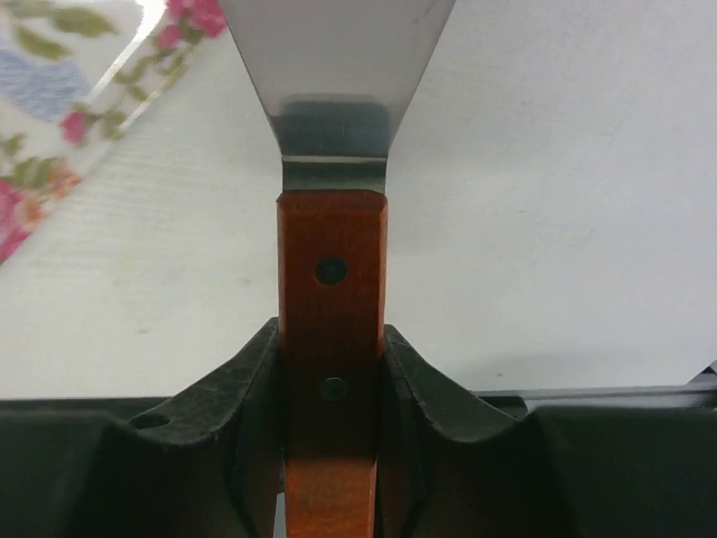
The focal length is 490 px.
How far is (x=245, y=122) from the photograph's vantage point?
0.542ft

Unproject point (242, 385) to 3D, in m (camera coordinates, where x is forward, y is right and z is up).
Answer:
(0.090, -0.022, -0.022)

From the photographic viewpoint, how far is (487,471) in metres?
0.043

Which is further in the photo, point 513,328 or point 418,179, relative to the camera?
point 513,328

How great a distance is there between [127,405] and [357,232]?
0.222m

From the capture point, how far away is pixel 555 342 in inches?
12.56

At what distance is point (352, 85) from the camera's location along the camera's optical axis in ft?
0.331

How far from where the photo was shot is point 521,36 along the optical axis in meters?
0.167

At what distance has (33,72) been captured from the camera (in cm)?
13.8

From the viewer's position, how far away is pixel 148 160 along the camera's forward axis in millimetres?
167

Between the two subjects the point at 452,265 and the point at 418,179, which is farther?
the point at 452,265

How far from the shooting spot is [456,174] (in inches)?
7.97

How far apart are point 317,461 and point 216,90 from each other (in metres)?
0.117

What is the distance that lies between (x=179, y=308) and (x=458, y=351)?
16.7 centimetres

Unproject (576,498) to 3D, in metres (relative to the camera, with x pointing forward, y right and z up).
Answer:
(0.030, 0.013, -0.014)

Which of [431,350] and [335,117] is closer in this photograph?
[335,117]

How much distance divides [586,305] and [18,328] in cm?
30.0
